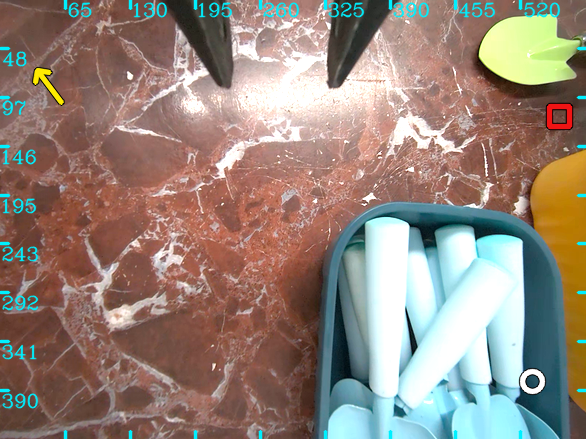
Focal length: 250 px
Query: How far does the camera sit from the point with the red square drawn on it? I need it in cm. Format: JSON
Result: {"value_cm": 27.5}
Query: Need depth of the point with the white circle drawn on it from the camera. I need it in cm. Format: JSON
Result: {"value_cm": 19.2}
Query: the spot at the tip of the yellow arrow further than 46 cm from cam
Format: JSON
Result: {"value": false}
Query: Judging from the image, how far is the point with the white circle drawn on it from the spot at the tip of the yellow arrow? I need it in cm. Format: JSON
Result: {"value_cm": 46.9}
